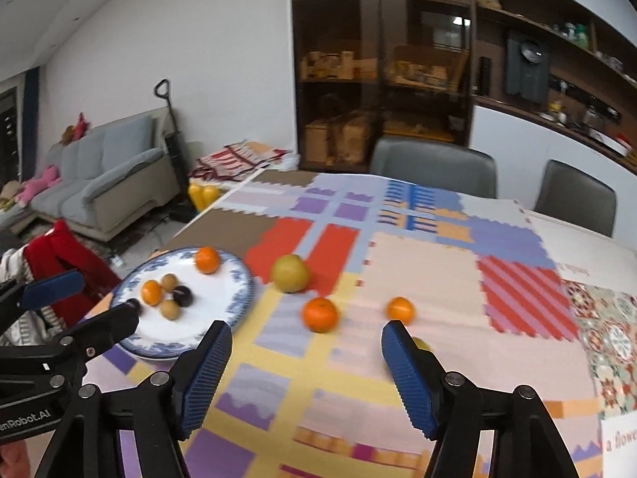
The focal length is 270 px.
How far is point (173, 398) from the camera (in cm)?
6.6
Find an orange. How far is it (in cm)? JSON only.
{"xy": [320, 314], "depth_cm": 29.1}
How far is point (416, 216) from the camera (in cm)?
51.4
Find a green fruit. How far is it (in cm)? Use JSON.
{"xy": [289, 272], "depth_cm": 33.5}
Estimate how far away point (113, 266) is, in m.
1.550
